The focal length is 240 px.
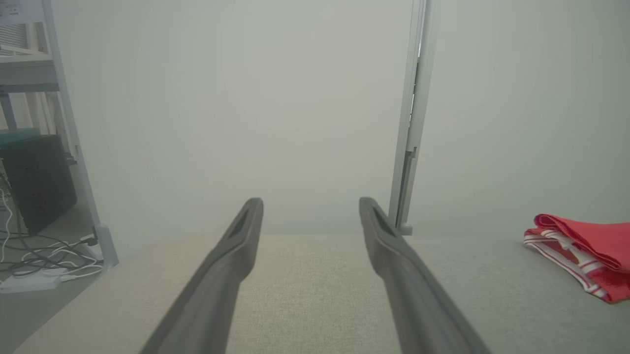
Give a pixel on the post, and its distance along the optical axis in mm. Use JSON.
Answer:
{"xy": [411, 122], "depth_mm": 694}

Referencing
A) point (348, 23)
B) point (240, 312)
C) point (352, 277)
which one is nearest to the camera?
point (240, 312)

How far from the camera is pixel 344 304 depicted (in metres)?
0.305

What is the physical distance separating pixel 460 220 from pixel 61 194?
2.142 metres

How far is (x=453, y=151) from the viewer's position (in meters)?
0.717

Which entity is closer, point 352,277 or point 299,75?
point 352,277

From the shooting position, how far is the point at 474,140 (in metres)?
0.705

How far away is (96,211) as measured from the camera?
2.381ft

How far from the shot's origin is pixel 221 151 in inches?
27.14

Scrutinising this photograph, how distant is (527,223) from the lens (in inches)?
30.97

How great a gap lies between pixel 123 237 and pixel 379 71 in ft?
3.032

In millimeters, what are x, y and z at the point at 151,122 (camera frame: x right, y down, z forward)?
(-436, -140, 650)

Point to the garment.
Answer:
[586, 246]

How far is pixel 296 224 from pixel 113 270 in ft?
1.549

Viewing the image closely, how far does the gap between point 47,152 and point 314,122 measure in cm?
163.1

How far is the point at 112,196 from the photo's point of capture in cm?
71.2

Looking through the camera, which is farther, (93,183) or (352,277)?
(93,183)

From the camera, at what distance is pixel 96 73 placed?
23.65 inches

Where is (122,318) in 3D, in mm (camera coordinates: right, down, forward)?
(-233, 178, 290)
